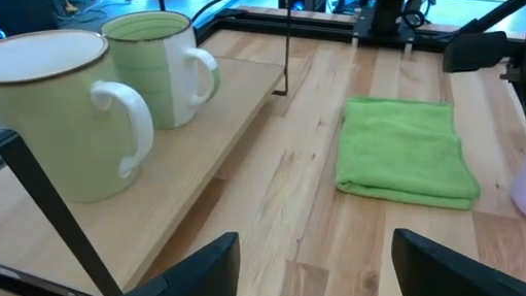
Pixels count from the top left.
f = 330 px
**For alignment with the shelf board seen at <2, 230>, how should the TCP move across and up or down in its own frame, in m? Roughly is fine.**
It's 0.24 m to the left and 0.07 m down.

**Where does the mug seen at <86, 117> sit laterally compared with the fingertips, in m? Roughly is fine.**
From here, 0.16 m to the left.

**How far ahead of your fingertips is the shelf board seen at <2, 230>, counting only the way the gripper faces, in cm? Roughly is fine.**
The shelf board seen at <2, 230>: 15 cm.

